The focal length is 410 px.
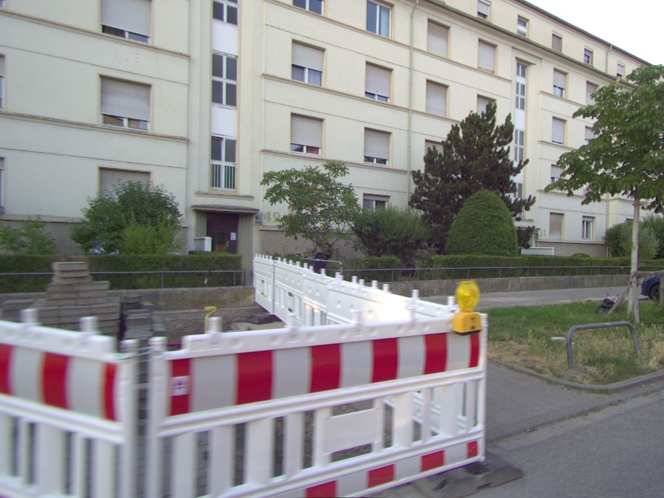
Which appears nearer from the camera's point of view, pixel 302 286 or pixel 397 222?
pixel 302 286

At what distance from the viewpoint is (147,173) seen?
1495 cm

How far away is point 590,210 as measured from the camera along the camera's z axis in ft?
94.5

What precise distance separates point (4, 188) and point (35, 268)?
7.27m

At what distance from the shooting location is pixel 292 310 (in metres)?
6.46

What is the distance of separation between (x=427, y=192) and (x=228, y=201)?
28.9 feet

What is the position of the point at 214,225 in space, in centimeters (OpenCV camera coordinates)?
(-471, -91, 1660)

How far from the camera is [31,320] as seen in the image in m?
4.56

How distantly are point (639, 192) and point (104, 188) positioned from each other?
15.4 meters

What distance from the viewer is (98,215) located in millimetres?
12039

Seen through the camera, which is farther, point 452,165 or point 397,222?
point 452,165

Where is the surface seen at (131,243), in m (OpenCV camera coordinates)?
(-4.57, -0.12, 9.43)

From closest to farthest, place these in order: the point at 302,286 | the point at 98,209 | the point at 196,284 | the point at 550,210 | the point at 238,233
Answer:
the point at 302,286, the point at 196,284, the point at 98,209, the point at 238,233, the point at 550,210

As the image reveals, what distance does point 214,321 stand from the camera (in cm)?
856

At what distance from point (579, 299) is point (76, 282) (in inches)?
487

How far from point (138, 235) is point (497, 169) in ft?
44.3

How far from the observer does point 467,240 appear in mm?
15886

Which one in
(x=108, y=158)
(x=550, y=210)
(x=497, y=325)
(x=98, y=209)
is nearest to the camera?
(x=497, y=325)

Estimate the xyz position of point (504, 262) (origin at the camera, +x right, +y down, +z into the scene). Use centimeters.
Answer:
(609, 47, 1426)

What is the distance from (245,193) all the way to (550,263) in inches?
483

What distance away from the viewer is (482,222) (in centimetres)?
1583

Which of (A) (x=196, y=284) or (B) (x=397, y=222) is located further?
(B) (x=397, y=222)

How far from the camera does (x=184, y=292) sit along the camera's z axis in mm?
8828
